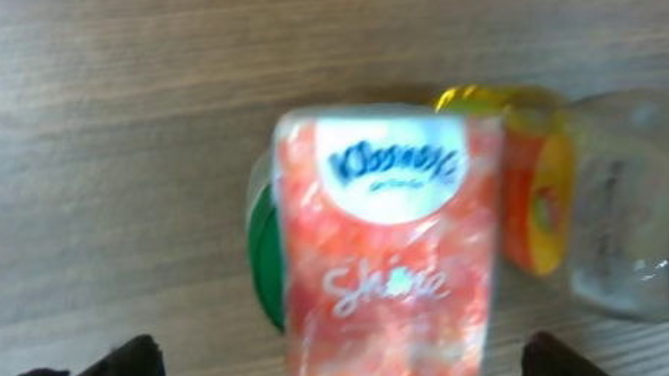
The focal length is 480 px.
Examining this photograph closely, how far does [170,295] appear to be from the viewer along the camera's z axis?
0.224 meters

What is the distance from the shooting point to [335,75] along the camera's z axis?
215 mm

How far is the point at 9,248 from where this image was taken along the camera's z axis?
0.207 m

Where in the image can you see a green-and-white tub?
(265, 257)

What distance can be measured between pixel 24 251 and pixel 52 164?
4.1cm

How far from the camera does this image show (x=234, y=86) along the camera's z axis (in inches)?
8.22

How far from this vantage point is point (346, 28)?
21.2cm

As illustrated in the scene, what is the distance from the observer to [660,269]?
0.096 m

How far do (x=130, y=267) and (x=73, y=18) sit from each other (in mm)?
108

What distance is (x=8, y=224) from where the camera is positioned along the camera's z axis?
0.674 ft

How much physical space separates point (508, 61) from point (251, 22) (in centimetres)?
12.2

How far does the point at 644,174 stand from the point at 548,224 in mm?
29

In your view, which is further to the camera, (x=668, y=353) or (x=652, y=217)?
(x=668, y=353)

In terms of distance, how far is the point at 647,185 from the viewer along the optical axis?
0.097 meters

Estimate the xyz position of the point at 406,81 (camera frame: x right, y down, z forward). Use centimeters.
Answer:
(3.4, -4.9, 22.2)

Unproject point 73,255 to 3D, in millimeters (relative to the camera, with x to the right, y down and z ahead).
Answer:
(-115, 30, 212)

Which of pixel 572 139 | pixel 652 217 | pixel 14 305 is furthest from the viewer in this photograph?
pixel 14 305

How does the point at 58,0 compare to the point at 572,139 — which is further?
the point at 58,0
